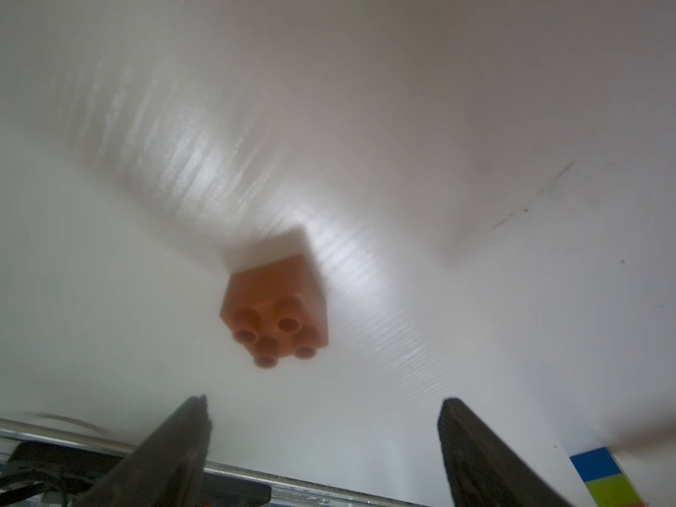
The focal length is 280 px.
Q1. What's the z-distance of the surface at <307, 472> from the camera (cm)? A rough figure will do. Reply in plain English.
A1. The surface at <307, 472> sits 26 cm from the camera.

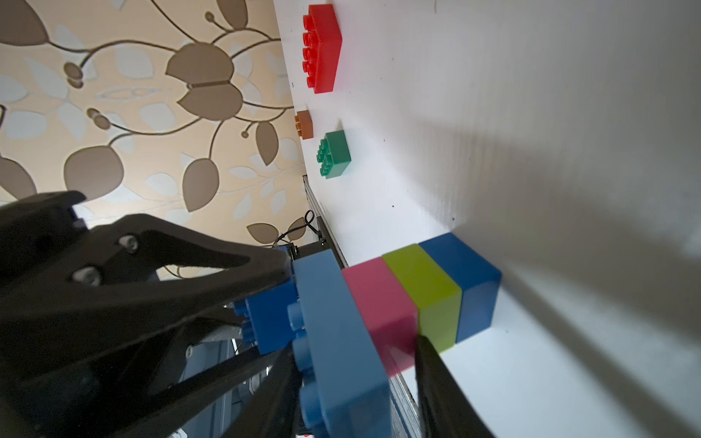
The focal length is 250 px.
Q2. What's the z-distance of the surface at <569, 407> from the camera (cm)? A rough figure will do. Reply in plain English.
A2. The surface at <569, 407> sits 8 cm from the camera.

